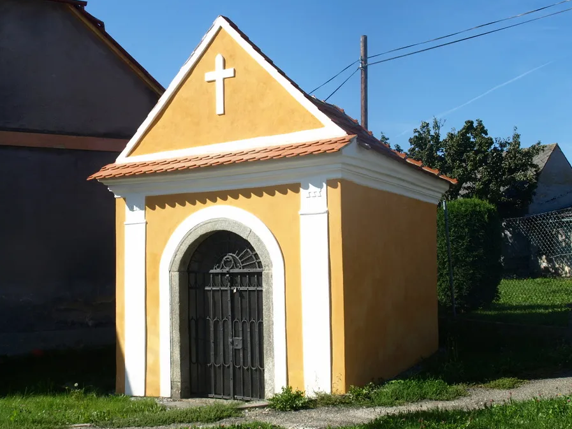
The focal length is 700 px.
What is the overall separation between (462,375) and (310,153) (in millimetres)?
3502

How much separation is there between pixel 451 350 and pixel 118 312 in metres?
5.00

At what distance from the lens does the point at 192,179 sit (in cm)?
955

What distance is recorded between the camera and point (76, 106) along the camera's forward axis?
13945 mm

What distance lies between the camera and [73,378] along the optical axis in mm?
11582

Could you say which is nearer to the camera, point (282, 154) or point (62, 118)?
point (282, 154)

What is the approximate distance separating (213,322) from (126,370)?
5.32 ft

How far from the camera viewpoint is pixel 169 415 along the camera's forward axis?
7794 mm

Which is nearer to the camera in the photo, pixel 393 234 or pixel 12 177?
pixel 393 234

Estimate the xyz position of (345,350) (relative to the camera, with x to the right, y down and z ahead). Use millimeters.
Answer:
(696, 1603, 8328)

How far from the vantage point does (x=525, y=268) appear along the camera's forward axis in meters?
25.3

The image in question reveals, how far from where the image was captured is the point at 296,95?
8983 millimetres

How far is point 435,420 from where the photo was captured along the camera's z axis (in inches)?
259

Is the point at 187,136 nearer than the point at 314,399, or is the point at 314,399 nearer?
the point at 314,399

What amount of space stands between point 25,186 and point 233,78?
5.77 m

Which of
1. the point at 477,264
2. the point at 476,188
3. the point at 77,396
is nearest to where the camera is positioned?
the point at 77,396

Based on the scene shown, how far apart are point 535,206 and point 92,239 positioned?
72.8ft

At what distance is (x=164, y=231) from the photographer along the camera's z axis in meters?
9.91

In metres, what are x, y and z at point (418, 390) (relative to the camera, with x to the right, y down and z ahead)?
(1.53, 2.05, 8.28)

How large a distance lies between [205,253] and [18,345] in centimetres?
538

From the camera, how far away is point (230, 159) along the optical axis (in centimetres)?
901

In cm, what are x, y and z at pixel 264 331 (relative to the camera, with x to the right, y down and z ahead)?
(-27, 149, 899)

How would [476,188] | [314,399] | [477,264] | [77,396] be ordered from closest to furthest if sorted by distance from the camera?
[314,399]
[77,396]
[477,264]
[476,188]
